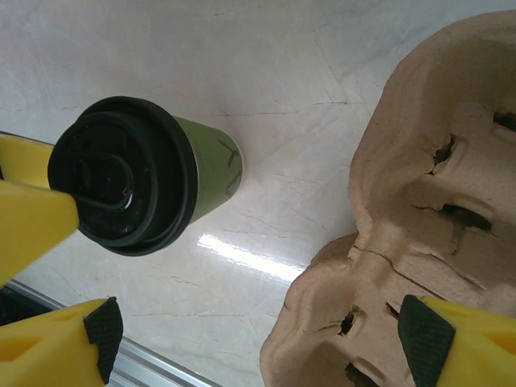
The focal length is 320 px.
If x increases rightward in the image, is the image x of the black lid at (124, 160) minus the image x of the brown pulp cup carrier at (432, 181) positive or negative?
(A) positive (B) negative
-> B
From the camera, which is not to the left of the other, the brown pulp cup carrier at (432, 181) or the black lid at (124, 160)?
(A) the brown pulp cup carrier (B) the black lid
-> A
